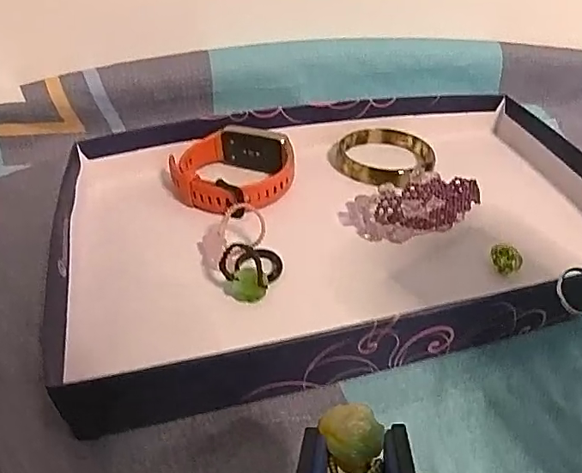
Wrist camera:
- Distance from camera to pixel (x=39, y=19): does it exceed 700 millimetres?
- No.
- How far into the scene is pixel (x=565, y=363), counting from the camera? [millimetres] A rough figure will do. Write numbers in words.
- One hundred ninety-eight millimetres.
- Tell me how much more distant pixel (x=456, y=256) is than the dark blue tray @ (x=209, y=387). [millimetres] A rough figure will do. Write numbers in words.
- Seventy-eight millimetres.
- In terms of distance from the camera, does pixel (x=429, y=323) exceed pixel (x=510, y=24)?
- No.
- Does pixel (x=496, y=268) lie beyond 100 millimetres of the camera?
- Yes.
- Between the dark blue tray @ (x=209, y=387) and pixel (x=510, y=24), how far is it? [millimetres] A rough figure will do. Write numbers in words.
- Four hundred twenty-one millimetres.
- Pixel (x=51, y=41) is less than 200 millimetres from camera, true?
- No.
- How distant is pixel (x=565, y=363) from pixel (x=456, y=256)? [millimetres] A rough figure will do. Write numbers in words.
- Seventy-seven millimetres.
